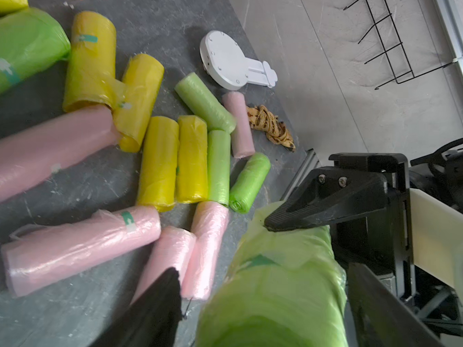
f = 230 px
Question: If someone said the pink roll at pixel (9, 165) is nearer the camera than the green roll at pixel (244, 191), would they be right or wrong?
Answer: Right.

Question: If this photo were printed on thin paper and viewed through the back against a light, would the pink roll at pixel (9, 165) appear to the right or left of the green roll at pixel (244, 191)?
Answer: Right.

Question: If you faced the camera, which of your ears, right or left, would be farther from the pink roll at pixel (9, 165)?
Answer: Left.

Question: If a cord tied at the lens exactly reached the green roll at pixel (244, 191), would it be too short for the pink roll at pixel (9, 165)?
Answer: No.

